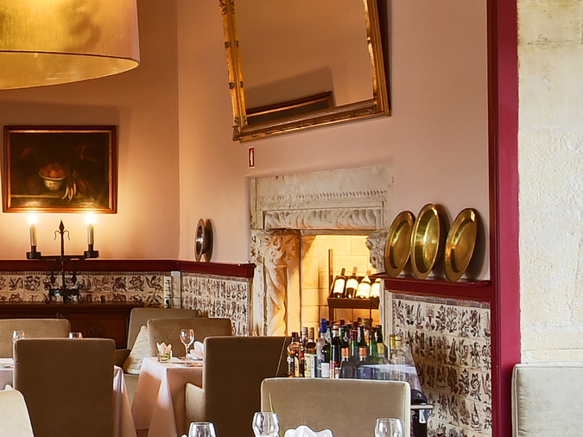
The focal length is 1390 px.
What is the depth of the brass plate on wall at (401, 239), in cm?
726.6
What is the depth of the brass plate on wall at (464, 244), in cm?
652.0
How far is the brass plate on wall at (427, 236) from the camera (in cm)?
689.1
